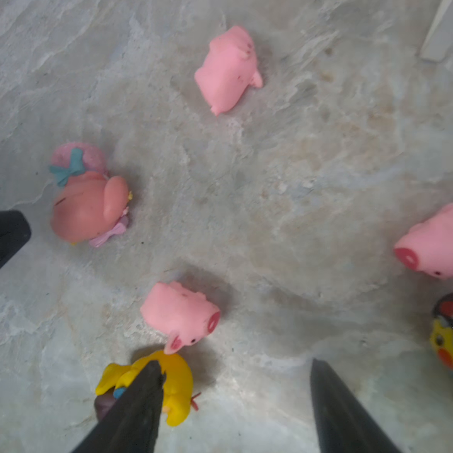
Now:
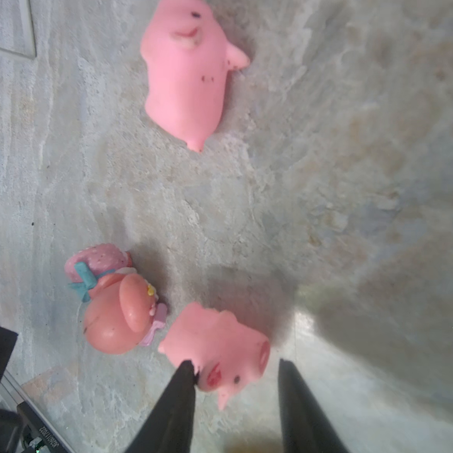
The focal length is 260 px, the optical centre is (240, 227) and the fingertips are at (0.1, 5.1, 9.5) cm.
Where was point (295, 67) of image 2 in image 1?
[284, 102]
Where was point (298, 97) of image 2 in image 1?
[281, 116]
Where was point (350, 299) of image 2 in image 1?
[274, 233]
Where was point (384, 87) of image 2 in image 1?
[321, 130]
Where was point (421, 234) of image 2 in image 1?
[319, 204]
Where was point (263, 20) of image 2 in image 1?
[276, 71]
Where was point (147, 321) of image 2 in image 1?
[117, 217]
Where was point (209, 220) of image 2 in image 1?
[197, 165]
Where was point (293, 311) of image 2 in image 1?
[236, 237]
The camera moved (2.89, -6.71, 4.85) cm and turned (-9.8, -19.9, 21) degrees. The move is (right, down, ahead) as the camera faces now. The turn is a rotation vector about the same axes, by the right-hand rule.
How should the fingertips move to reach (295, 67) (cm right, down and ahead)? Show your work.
Match in image 1: (284, 102)
Lens distortion: small
With the camera's turn undone = (284, 102) rotated by (9.8, 19.9, -21) degrees = (325, -3)
Disparity in y = -3 - 67 = -70 px
Pixels from centre = -3 - 227 = -230 px
Depth = (focal length * move down - pixels from centre * move ahead) / disparity = (260 * (-6.71) - (-230) * 4.85) / (-70) = (-1744.6 - (-1115.5)) / (-70) = -629.1 / (-70) = 9.0 cm
Right of the camera ≈ 1.9 cm
Down from the camera ≈ -5.2 cm
From the fingertips = (right, down, depth) - fingertips = (1.9, -5.2, 9.0) - (0.1, 5.1, 9.5) = (1.8, -10.3, -0.5) cm
Between the fingers? no
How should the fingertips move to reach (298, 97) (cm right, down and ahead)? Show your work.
Match in image 1: (281, 116)
Lens distortion: small
With the camera's turn undone = (281, 116) rotated by (9.8, 19.9, -21) degrees = (327, 17)
Disparity in y = 17 - 97 = -80 px
Pixels from centre = 17 - 227 = -210 px
Depth = (focal length * move down - pixels from centre * move ahead) / disparity = (260 * (-6.71) - (-210) * 4.85) / (-80) = (-1744.6 - (-1018.5)) / (-80) = -726.1 / (-80) = 9.1 cm
Right of the camera ≈ 2.0 cm
Down from the camera ≈ -4.2 cm
From the fingertips = (right, down, depth) - fingertips = (2.0, -4.2, 9.1) - (0.1, 5.1, 9.5) = (1.9, -9.3, -0.4) cm
Between the fingers? no
